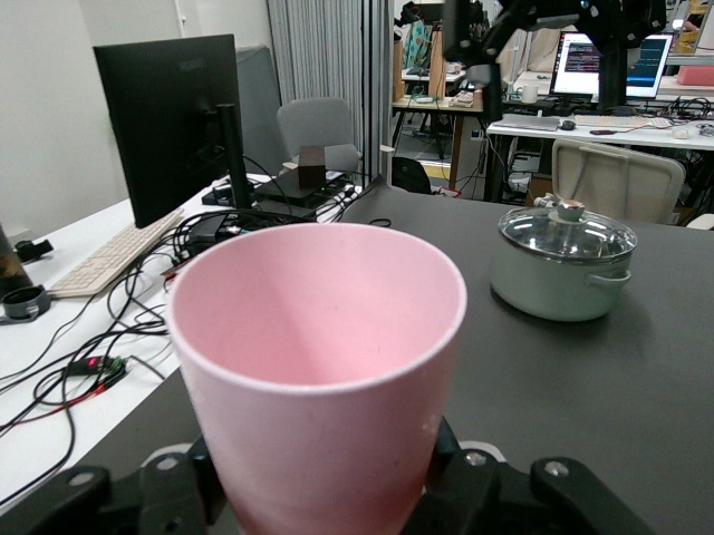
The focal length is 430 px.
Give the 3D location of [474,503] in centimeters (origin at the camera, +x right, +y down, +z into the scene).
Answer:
(2.4, 4.8, 9.0)

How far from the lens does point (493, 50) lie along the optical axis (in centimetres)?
47.4

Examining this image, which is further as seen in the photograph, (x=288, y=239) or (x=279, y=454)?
(x=288, y=239)

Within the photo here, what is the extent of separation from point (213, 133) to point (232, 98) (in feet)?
0.430

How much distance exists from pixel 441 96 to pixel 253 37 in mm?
1183

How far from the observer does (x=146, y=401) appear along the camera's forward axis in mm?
642

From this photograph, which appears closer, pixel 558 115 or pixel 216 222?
pixel 216 222

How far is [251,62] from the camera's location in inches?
92.78

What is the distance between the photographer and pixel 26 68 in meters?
1.974

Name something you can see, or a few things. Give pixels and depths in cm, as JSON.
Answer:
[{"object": "black monitor", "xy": [167, 123], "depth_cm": 85.6}, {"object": "grey office chair", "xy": [318, 129], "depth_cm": 223.7}, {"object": "keyboard", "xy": [106, 256], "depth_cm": 99.9}, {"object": "white desk", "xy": [36, 455], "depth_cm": 57.2}]

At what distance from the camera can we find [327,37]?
2.282 meters

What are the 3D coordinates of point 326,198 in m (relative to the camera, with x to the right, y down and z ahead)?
(-0.101, -0.216, 1.274)

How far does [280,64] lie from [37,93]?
3.972ft

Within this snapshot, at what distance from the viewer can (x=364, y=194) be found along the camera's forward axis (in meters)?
1.337

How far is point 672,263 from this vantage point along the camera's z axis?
0.973 metres

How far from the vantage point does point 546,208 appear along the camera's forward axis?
840 millimetres

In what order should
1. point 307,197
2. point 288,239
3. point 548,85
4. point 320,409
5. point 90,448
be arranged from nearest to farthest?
point 320,409
point 288,239
point 90,448
point 307,197
point 548,85

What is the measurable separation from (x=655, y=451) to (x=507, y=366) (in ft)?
0.718
